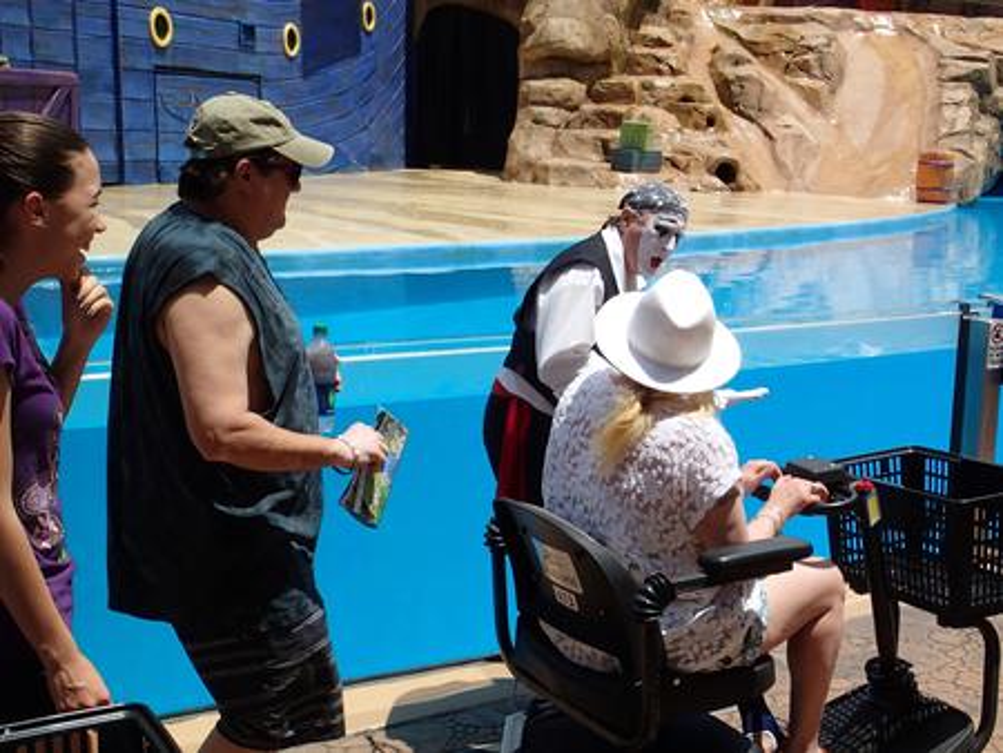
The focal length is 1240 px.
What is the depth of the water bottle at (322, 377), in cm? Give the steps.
Edge pixels: (313, 326), (332, 427)
Real span ≈ 22.0 cm
Apparent span = √((332 - 313)² + (427 - 326)²) = 103 px
Distance = focal length × real span / apparent span = 1240 × 22.0 / 103 = 264.9 cm
